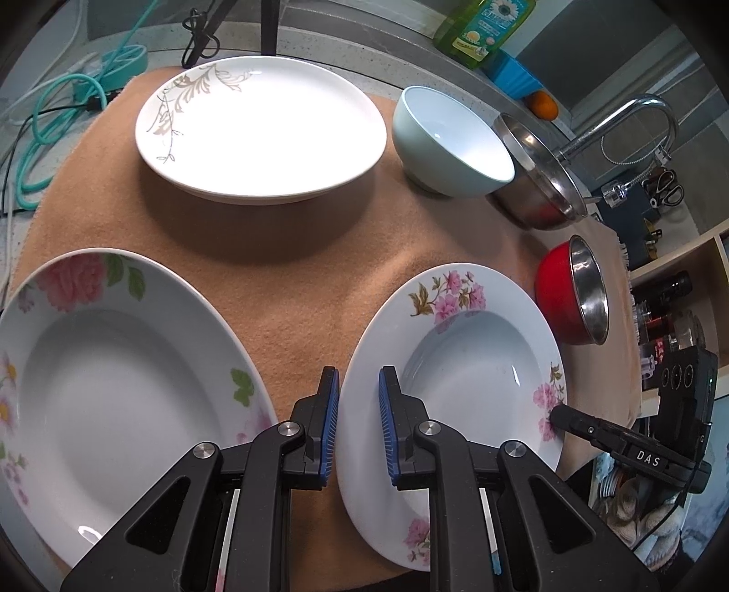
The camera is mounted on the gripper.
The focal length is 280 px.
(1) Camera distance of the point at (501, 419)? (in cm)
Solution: 17.5 cm
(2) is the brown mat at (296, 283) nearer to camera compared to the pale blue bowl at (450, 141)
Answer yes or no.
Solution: Yes
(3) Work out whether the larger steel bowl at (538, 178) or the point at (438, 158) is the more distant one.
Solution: The larger steel bowl at (538, 178)
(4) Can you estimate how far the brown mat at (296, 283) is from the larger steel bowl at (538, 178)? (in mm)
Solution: 217 mm
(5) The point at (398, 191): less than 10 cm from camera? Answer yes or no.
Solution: No
